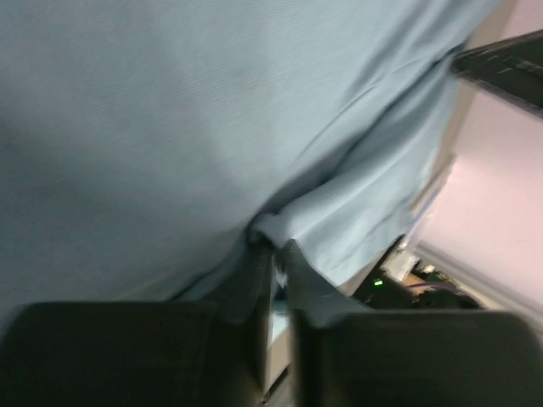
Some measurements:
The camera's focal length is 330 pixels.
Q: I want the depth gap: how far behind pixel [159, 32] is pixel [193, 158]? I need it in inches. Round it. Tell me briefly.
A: Around 1 in, I think.
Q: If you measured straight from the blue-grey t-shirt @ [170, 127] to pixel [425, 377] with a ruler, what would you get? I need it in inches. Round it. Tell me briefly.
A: I get 3 in.
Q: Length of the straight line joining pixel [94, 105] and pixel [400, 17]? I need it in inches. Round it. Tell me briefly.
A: Close to 6 in.
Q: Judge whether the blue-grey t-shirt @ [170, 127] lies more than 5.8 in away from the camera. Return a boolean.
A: false
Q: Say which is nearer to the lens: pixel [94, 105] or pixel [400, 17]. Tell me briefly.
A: Should be pixel [94, 105].
